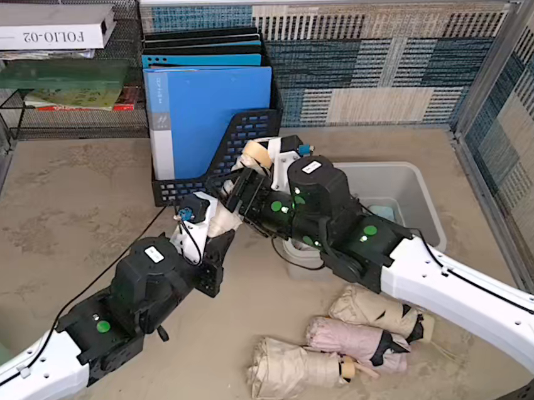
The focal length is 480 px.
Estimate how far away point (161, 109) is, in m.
0.939
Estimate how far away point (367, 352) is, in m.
0.829
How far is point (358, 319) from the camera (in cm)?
86.9
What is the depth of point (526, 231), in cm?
103.0
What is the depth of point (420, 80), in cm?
116.7
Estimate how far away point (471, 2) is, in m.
1.004
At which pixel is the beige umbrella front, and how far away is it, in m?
(277, 370), 0.796 m
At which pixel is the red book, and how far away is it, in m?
(127, 100), 1.038 m
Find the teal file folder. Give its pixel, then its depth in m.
(154, 59), 0.941 m
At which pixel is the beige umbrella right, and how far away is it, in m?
(354, 302), 0.875 m
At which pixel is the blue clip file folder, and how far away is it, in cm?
(191, 110), 94.2 cm
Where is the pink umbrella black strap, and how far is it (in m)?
(384, 351), 0.826 m
